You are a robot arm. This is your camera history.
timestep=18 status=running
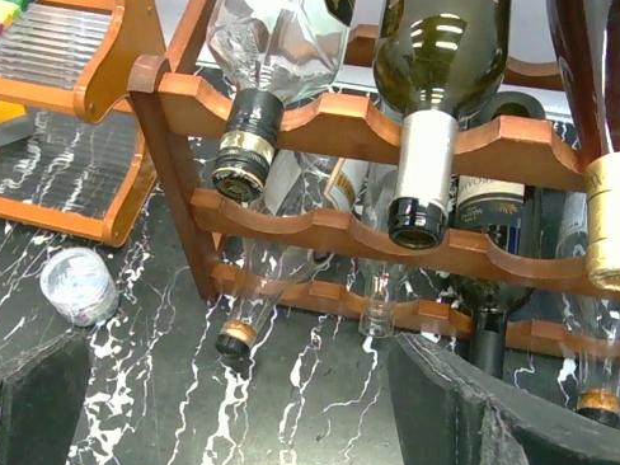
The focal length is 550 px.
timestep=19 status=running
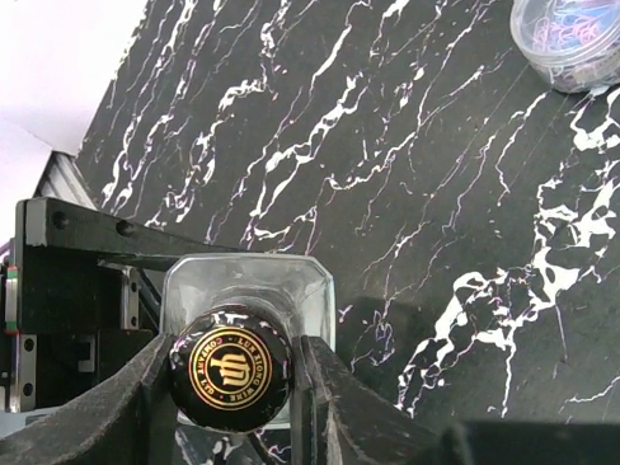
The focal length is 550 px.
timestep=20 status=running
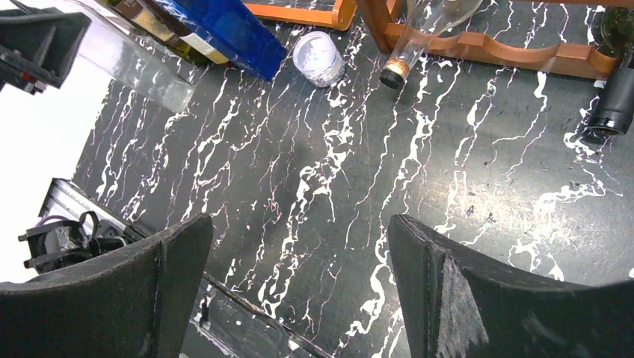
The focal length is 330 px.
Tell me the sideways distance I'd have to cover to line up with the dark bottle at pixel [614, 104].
Something like 28.1 cm right.
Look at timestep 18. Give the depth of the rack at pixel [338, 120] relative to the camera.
Somewhere near 29.9 cm.
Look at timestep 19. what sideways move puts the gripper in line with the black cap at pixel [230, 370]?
It's 0.1 cm left.
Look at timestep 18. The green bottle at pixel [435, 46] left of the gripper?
no
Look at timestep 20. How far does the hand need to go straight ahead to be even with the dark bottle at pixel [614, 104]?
15.6 cm along the approach axis.
